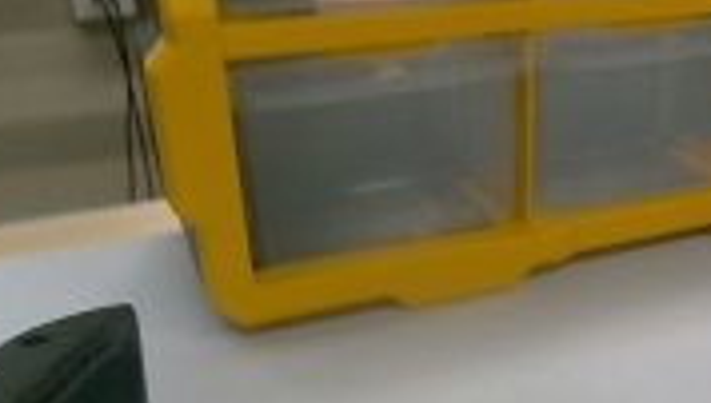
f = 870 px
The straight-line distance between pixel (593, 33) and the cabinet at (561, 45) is 1.5 centimeters.
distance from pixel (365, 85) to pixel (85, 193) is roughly 113.3 centimeters
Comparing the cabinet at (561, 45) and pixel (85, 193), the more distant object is pixel (85, 193).
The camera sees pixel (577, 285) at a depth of 36.7 centimeters.
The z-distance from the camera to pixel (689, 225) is 39.3 centimeters.
